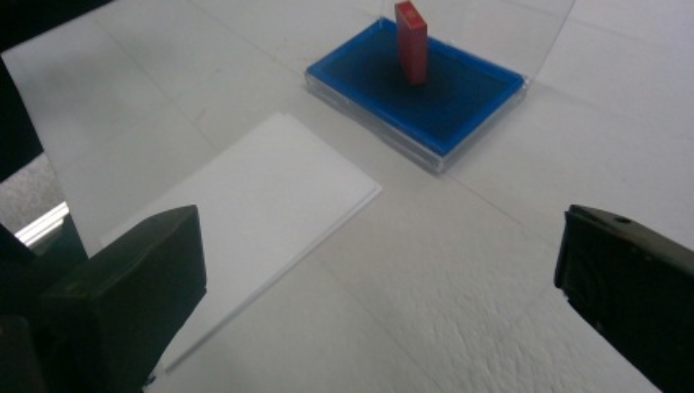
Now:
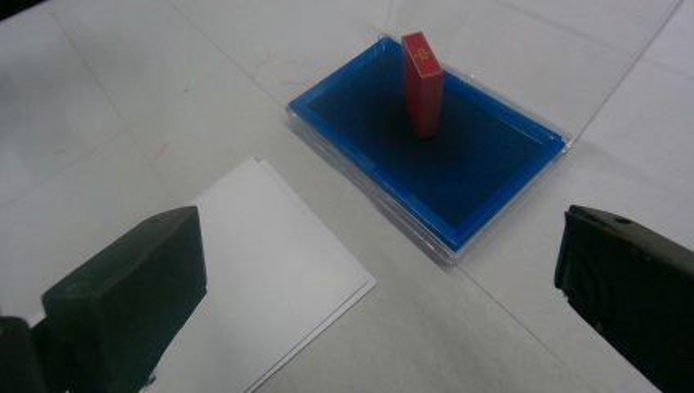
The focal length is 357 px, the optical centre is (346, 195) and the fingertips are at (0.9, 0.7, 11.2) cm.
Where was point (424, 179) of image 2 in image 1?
[417, 111]
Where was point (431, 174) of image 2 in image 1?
[422, 108]
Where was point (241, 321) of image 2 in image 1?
[277, 223]
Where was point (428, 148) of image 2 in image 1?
[419, 92]
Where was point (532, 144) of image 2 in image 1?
[499, 83]
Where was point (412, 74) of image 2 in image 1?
[404, 30]
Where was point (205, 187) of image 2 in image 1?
[241, 135]
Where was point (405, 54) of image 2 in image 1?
[398, 19]
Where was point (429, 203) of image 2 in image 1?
[421, 127]
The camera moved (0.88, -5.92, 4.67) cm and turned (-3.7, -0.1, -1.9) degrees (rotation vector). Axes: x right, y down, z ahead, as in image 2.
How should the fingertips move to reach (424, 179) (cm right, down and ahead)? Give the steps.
In image 1: (417, 111)
Lens distortion: small
Corrected for the turn = (417, 111) rotated by (3.7, 0.1, 1.9) degrees = (422, 89)
Shift in y = 89 - 179 = -90 px
Pixels from centre = 89 - 195 = -106 px
Depth = (focal length * move down - pixels from centre * move ahead) / shift = (357 * (-5.92) - (-106) * 4.67) / (-90) = (-2113.44 - (-495.02)) / (-90) = -1618.42 / (-90) = 18.0 cm
Right of the camera = (x - centre x) * depth / focal length = (424 - 346) * 18.0 / 357 = 3.9 cm
Down from the camera = (y - centre y) * depth / focal length = (179 - 195) * 18.0 / 357 = -0.8 cm
From the fingertips = (right, down, depth) - fingertips = (3.9, -0.8, 18.0) - (0.9, 0.7, 11.2) = (3.0, -1.5, 6.8) cm
Between the fingers? no
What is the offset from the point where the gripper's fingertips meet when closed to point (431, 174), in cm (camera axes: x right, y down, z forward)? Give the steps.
In image 1: (422, 108)
Lens distortion: small
Corrected for the turn = (422, 108) rotated by (3.7, 0.1, 1.9) degrees = (427, 86)
Shift in y = 86 - 174 = -88 px
Pixels from centre = 86 - 195 = -109 px
Depth = (focal length * move down - pixels from centre * move ahead) / shift = (357 * (-5.92) - (-109) * 4.67) / (-88) = (-2113.44 - (-509.03)) / (-88) = -1604.41 / (-88) = 18.2 cm
Right of the camera = (x - centre x) * depth / focal length = (431 - 346) * 18.2 / 357 = 4.3 cm
Down from the camera = (y - centre y) * depth / focal length = (174 - 195) * 18.2 / 357 = -1.1 cm
From the fingertips = (right, down, depth) - fingertips = (4.3, -1.1, 18.2) - (0.9, 0.7, 11.2) = (3.4, -1.8, 7.0) cm
Between the fingers? no
